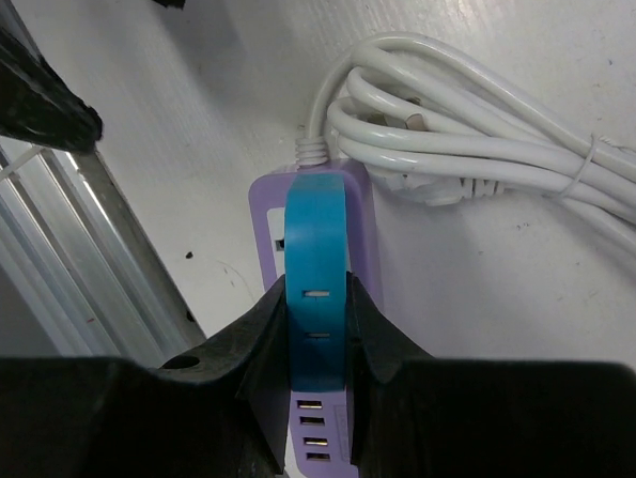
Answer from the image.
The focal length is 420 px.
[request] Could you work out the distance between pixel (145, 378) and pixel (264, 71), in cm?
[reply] 17.9 cm.
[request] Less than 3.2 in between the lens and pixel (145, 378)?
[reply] Yes.
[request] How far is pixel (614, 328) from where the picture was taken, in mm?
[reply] 185 mm.
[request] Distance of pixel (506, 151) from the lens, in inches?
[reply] 5.6 in.
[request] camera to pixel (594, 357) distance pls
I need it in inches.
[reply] 7.5 in.
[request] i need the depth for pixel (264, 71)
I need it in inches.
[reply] 7.6 in.
